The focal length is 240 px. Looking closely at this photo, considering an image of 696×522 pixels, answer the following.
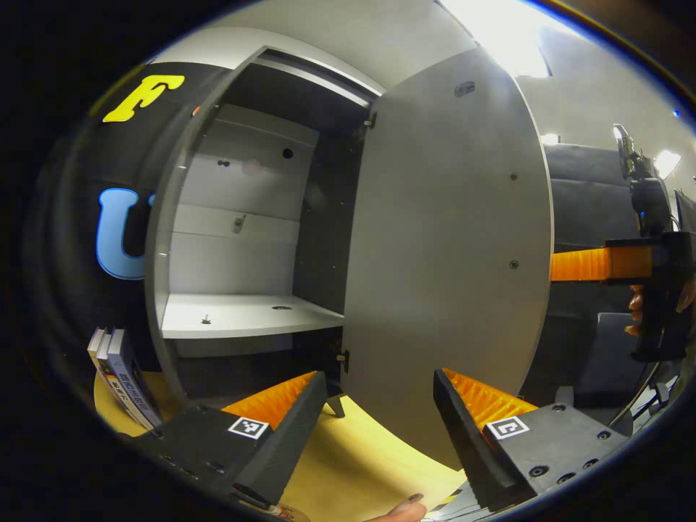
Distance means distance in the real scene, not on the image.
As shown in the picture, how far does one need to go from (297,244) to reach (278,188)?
7.89 inches

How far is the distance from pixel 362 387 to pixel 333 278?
0.27 m

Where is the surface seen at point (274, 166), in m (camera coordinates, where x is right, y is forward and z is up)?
(-0.226, 0.612, 0.315)

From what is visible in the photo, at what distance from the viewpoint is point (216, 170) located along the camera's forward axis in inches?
20.03

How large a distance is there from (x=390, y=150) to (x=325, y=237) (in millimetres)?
275

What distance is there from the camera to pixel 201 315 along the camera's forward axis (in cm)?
34.9

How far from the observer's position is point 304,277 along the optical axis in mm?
626

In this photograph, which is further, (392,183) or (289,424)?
(392,183)

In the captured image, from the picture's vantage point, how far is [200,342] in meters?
0.51

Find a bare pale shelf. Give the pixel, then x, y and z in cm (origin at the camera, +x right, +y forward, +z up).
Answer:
(243, 317), at (-19.4, 38.5, -11.4)

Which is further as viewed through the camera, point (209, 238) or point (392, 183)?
point (209, 238)

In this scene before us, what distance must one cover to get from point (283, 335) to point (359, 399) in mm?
350

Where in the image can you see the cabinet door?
(454, 246)

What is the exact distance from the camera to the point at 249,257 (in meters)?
0.59

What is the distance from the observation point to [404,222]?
0.35 metres

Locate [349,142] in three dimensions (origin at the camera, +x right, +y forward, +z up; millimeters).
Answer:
(-5, 522, 343)

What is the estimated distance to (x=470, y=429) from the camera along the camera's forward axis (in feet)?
0.21

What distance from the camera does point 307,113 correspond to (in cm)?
55.3
